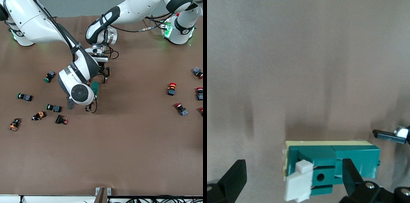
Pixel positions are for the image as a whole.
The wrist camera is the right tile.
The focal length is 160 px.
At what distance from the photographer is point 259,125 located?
0.19m

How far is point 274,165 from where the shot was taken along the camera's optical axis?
19.9 centimetres

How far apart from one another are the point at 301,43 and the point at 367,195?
15.9cm

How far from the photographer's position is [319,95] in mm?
205

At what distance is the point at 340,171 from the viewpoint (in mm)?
189

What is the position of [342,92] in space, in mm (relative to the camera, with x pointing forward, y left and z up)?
(215, -44, 11)

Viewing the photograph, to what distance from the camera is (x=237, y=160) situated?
0.14 metres

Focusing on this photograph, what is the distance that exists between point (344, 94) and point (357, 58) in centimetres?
5.0

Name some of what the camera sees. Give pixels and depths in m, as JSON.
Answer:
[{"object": "white lever", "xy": [297, 190], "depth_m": 0.151}]

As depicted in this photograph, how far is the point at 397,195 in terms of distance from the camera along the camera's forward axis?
9.3 cm

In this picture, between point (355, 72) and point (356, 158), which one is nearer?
point (356, 158)

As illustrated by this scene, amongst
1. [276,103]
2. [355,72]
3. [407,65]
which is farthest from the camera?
[407,65]

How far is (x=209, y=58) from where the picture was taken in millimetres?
161

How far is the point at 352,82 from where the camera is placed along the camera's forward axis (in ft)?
0.72

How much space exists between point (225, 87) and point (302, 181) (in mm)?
123

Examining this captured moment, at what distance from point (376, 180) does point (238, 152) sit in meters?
0.21

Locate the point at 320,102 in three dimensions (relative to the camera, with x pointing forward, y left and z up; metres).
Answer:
(0.207, -0.015, -0.001)
